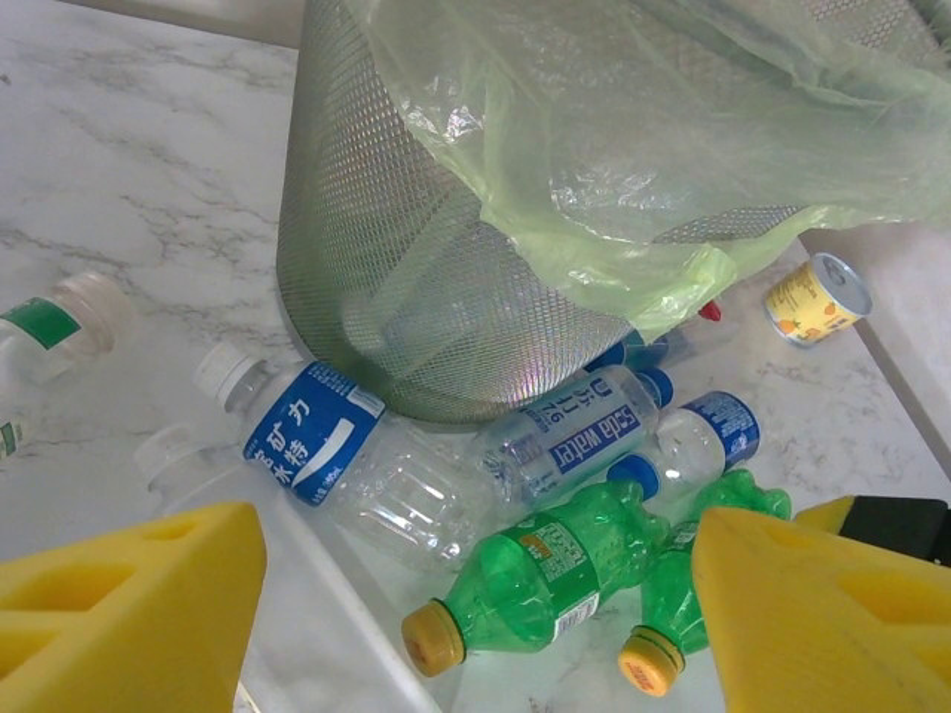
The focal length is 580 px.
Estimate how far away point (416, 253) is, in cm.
23.3
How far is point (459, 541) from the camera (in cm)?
28.9
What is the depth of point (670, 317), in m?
0.234
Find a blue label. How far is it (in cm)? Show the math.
Pixel: (321, 419)
Endpoints: (278, 480), (349, 379)
Size in pixels = √((349 − 278)² + (480 − 379)²) = 123 px
True size ≈ 5.9 cm
Distance from the camera = focal length × true size ÷ size in pixels = 580 × 5.9 ÷ 123 = 27.8 cm
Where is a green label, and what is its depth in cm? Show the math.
Pixel: (37, 315)
Endpoints: (31, 335), (52, 303)
Size in pixels = √((52 − 31)² + (335 − 303)²) = 38 px
True size ≈ 1.8 cm
Distance from the camera = focal length × true size ÷ size in pixels = 580 × 1.8 ÷ 38 = 27.5 cm
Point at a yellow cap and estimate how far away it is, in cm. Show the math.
Pixel: (648, 660)
Endpoints: (634, 684), (665, 638)
Size in pixels = √((665 − 634)² + (684 − 638)²) = 55 px
True size ≈ 3.1 cm
Distance from the camera = focal length × true size ÷ size in pixels = 580 × 3.1 ÷ 55 = 32.7 cm
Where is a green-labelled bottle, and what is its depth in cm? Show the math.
Pixel: (537, 578)
Endpoints: (500, 532), (565, 629)
Size in pixels = √((565 − 500)² + (629 − 532)²) = 117 px
True size ≈ 5.6 cm
Distance from the camera = focal length × true size ÷ size in pixels = 580 × 5.6 ÷ 117 = 27.8 cm
